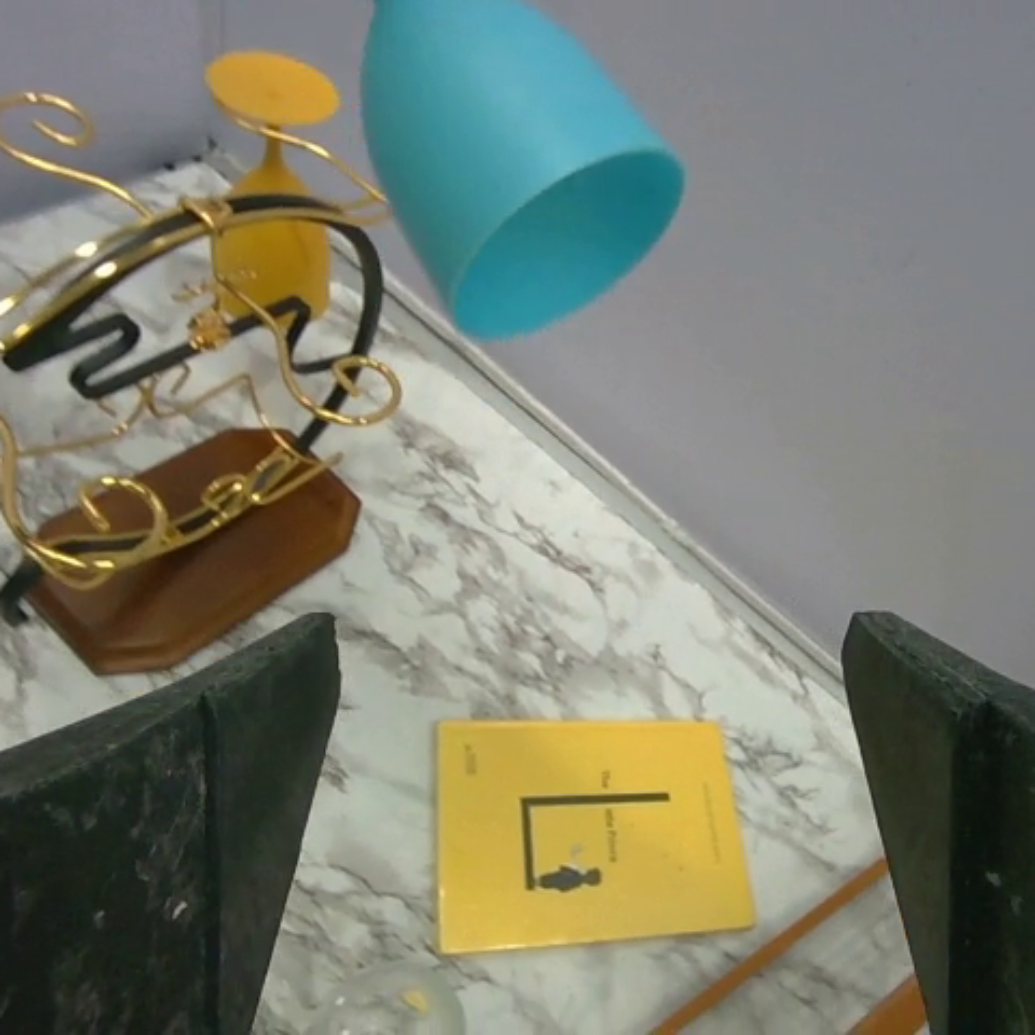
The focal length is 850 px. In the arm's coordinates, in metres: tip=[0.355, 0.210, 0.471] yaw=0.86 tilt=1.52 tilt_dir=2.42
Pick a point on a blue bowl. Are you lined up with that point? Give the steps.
Blue bowl: pixel (509, 162)
Where the gripper would land if lowered straight down: (347, 988)
Offset right in the picture ~ -0.025 m (measured parallel to the ground, though from here the point appears right of the landing spot)
Offset up in the picture ~ 0.135 m
Picture right, in the arm's axes = (cos(yaw), sin(yaw)) = (cos(0.86), sin(0.86)) = (0.652, 0.758)
Picture up, in the arm's axes = (-sin(yaw), cos(yaw)) = (-0.758, 0.652)
Move = offset right * picture right + offset up * picture up = -0.025 * (0.652, 0.758) + 0.135 * (-0.758, 0.652) = (-0.119, 0.069) m
Goal = tip + move = (0.355, 0.210) + (-0.119, 0.069) = (0.236, 0.279) m
Length of the move = sqrt((-0.119)**2 + 0.069**2) = 0.138 m
Lined up (within 0.02 m)? 0.138 >= 0.02, so no
